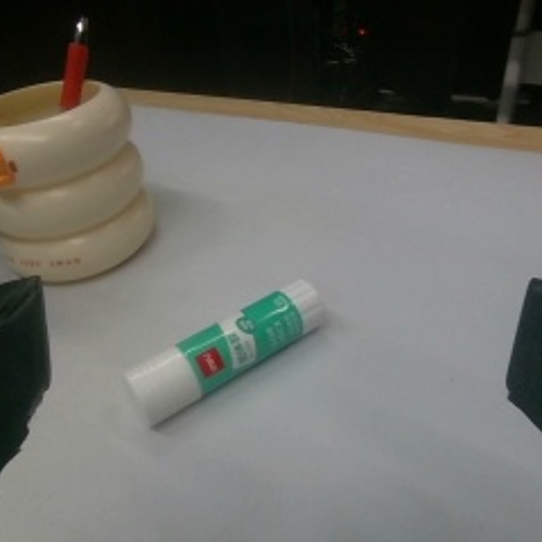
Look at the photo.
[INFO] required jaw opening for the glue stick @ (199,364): 24 mm
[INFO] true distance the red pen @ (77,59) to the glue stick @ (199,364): 200 mm
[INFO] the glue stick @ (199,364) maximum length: 93 mm
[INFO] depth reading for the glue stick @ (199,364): 207 mm
